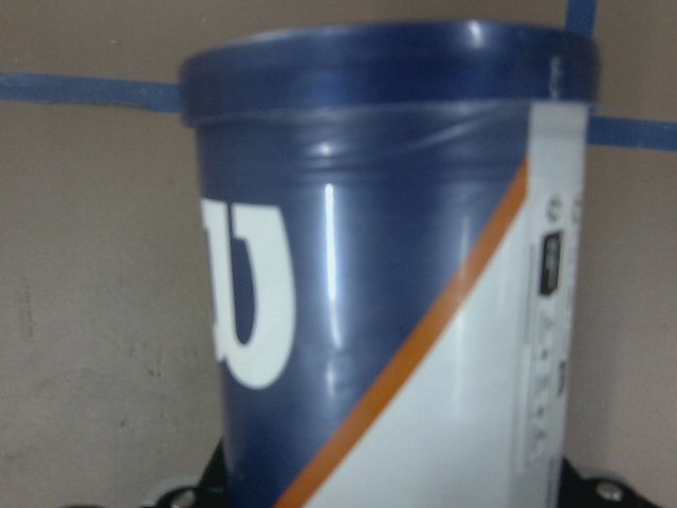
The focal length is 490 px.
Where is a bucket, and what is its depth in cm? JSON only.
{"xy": [391, 168], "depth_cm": 8.1}
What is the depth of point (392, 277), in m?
0.085
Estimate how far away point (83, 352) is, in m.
0.188
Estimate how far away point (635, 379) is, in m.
0.186
